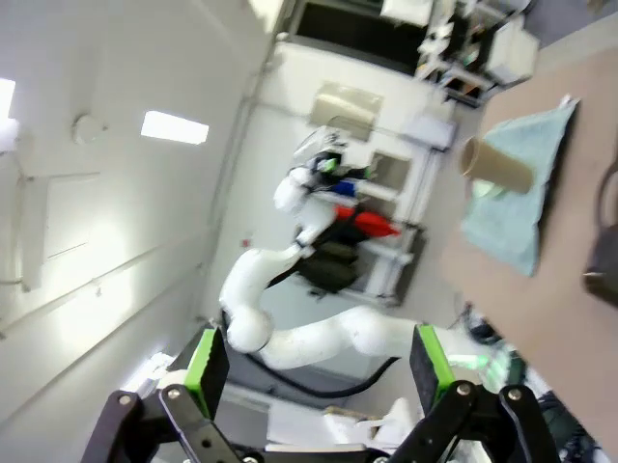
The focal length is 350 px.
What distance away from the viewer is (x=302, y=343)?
0.93 meters

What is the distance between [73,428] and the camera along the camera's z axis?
5.965 ft

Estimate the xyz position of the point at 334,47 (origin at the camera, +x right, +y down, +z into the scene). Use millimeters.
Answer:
(259, -2403, 3907)

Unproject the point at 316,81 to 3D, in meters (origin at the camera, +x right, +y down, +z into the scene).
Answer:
(0.030, -1.958, 4.010)

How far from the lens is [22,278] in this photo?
1.23 m

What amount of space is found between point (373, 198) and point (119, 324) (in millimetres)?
3161

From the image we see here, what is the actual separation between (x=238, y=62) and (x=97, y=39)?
2111 millimetres

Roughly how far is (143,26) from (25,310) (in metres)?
1.73

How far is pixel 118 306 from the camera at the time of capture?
2.30m

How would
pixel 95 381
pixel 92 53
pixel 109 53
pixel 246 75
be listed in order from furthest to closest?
1. pixel 246 75
2. pixel 95 381
3. pixel 109 53
4. pixel 92 53

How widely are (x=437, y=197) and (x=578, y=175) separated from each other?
357.7 cm

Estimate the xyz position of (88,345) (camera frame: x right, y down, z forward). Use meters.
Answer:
(-1.530, 0.715, 1.959)

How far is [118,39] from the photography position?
148.2cm

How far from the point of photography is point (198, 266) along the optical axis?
151.76 inches

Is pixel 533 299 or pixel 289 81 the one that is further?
pixel 289 81

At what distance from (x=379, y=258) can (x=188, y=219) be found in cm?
240.3

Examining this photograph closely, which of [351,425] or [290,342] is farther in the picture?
[351,425]

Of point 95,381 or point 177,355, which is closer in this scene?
point 95,381

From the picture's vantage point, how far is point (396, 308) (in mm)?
4218

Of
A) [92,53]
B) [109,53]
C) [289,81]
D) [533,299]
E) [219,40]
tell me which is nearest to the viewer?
[533,299]

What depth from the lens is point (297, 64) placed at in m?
3.98

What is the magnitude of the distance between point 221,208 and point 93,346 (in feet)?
7.91

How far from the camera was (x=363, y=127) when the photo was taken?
4095mm
